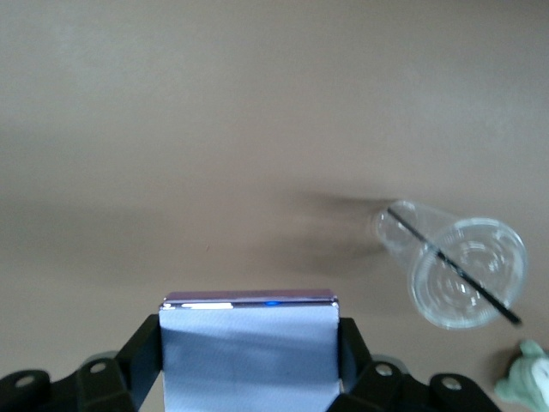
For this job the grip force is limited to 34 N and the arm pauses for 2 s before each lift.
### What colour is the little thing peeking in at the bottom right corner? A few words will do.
Pale mint green

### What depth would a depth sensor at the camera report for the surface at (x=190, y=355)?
14 centimeters

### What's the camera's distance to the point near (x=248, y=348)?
13 centimeters

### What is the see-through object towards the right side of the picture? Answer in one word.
Cup

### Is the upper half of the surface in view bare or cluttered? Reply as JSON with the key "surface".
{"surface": "bare"}

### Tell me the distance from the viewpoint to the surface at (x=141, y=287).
41 centimeters

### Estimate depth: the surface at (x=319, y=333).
13 centimeters

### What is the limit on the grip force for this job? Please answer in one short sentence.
The grip force is limited to 34 N.

